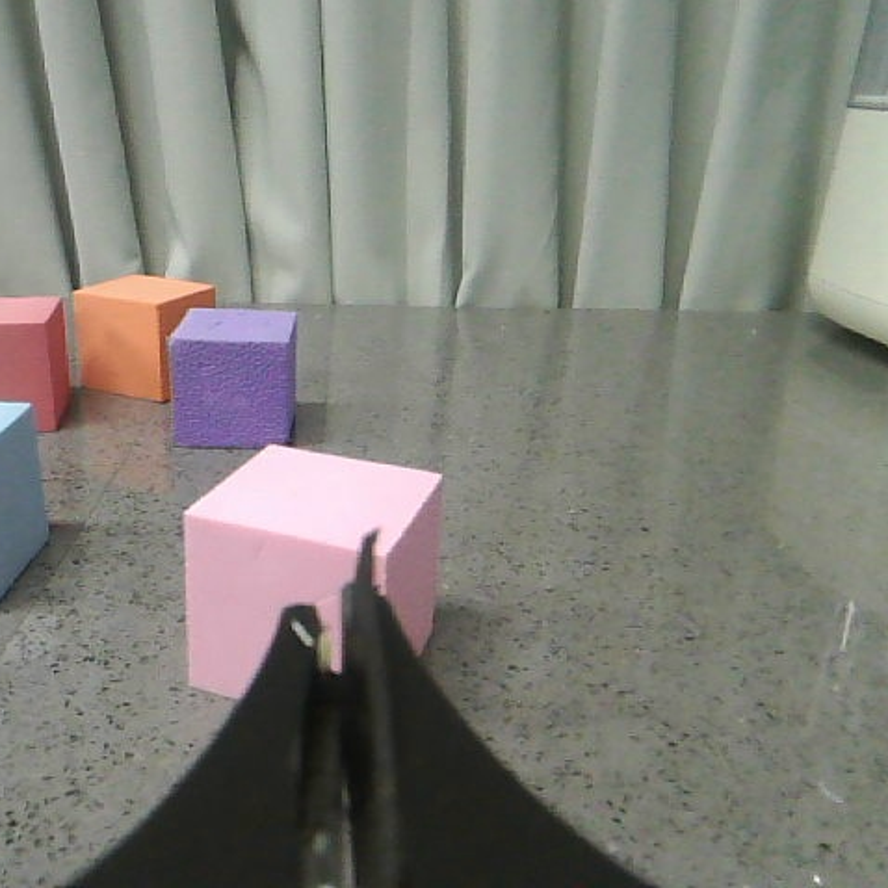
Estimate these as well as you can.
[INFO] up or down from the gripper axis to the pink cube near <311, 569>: down
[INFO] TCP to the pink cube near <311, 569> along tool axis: 12.3 cm
